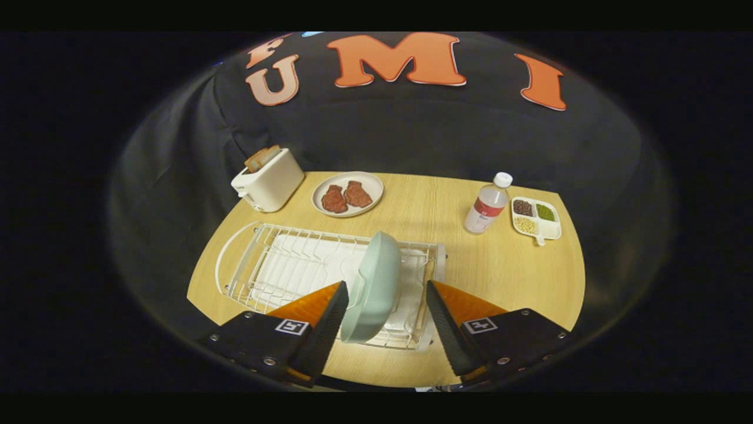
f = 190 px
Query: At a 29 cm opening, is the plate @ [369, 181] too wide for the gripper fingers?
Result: No.
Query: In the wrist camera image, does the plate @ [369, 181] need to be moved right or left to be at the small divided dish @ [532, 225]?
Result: Right.
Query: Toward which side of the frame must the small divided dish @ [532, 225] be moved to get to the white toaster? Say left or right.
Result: Left.
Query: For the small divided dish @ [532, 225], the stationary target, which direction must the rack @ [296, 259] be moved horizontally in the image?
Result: Right.
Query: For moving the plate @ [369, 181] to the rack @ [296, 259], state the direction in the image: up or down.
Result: Down.
